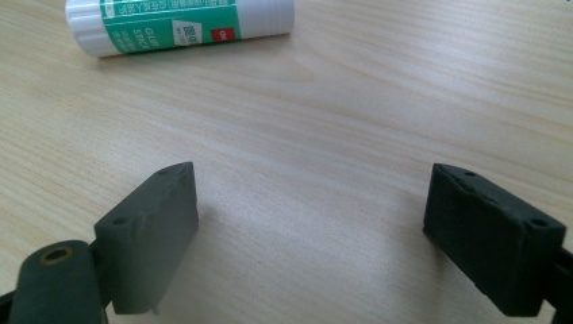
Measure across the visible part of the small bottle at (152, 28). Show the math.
Real span ≈ 9.5 cm
Edge pixels: (70, 28), (291, 28)
Span in pixels = 291 − 70 = 221 px
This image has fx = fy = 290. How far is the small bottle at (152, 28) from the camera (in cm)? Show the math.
Depth = focal length × real span ÷ span in pixels = 290 × 9.5 ÷ 221 = 12.5 cm
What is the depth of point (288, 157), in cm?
11.6
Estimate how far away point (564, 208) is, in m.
0.105
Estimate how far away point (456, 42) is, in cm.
14.7
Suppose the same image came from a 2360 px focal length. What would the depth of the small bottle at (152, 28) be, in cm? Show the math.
Depth = focal length × real span ÷ span in pixels = 2360 × 9.5 ÷ 221 = 101.4 cm
